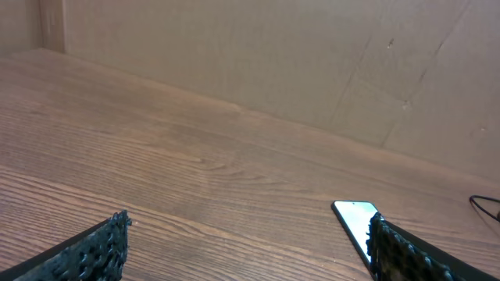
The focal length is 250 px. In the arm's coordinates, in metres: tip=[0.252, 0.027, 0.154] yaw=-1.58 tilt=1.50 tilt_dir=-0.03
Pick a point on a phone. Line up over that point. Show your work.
Phone: pixel (355, 211)
Where the gripper would land: below the picture
Error right in the picture ≈ 0.207 m
Error up in the picture ≈ 0.210 m
Picture right, in the arm's axes = (cos(yaw), sin(yaw)) = (cos(-1.58), sin(-1.58)) = (-0.009, -1.000)
Picture up, in the arm's axes = (-sin(yaw), cos(yaw)) = (1.000, -0.009)
Move = error right · picture right + error up · picture up = 0.207 · (-0.009, -1.000) + 0.210 · (1.000, -0.009) = (0.208, -0.209) m
Goal = tip + move = (0.252, 0.027) + (0.208, -0.209) = (0.460, -0.182) m
Length of the move = √(0.208² + (-0.209)²) = 0.295 m
Already lined up (within 0.02 m)? 0.295 ≥ 0.02, so no
